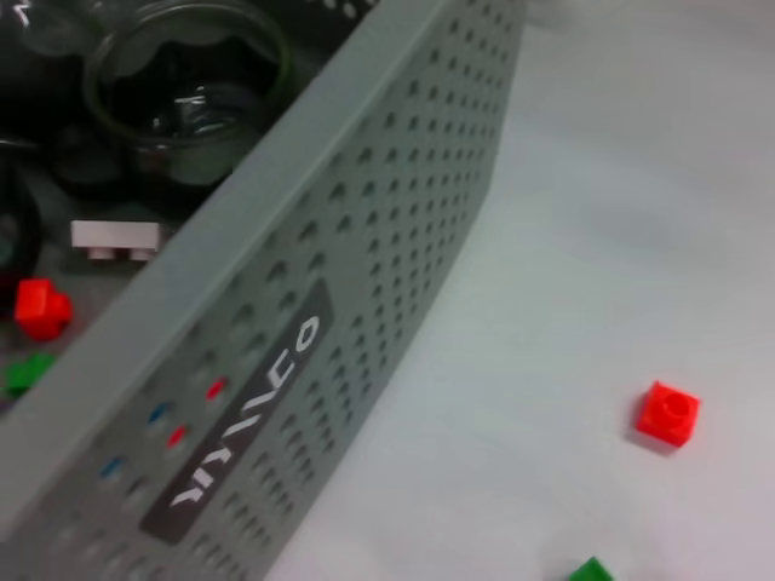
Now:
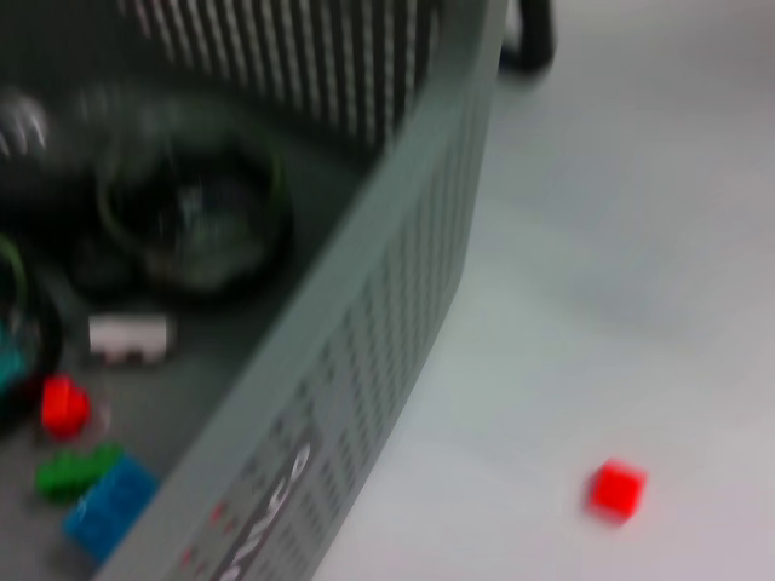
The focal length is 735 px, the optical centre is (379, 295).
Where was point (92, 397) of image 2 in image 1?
[77, 306]
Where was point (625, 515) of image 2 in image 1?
[677, 439]
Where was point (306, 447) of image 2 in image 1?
[314, 319]
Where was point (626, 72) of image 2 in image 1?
out of view
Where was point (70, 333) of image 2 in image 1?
[51, 235]
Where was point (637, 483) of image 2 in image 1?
[689, 405]
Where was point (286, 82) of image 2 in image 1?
out of view
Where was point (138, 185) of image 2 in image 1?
[130, 73]
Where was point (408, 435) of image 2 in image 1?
[428, 352]
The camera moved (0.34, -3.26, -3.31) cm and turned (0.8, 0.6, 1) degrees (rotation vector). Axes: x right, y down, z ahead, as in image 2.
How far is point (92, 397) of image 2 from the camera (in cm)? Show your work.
In image 1: (77, 306)
Lens distortion: small
Corrected for the turn = (77, 306) rotated by (-0.8, -0.6, -1) degrees = (68, 322)
Shift in y = 322 − 397 = -75 px
Pixels from centre = 322 − 295 = 27 px
Depth = (focal length × move down − pixels from centre × move ahead) ÷ shift = (735 × (-3.26) − 27 × (-3.31)) ÷ (-75) = (-2396.1 − (-89.37)) ÷ (-75) = -2306.73 ÷ (-75) = 30.8 cm
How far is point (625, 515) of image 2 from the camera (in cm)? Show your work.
In image 1: (677, 439)
Lens distortion: small
Corrected for the turn = (677, 439) rotated by (-0.8, -0.6, -1) degrees = (671, 444)
Shift in y = 444 − 515 = -71 px
Pixels from centre = 444 − 295 = 149 px
Depth = (focal length × move down − pixels from centre × move ahead) ÷ shift = (735 × (-3.26) − 149 × (-3.31)) ÷ (-71) = (-2396.1 − (-493.19)) ÷ (-71) = -1902.91 ÷ (-71) = 26.8 cm
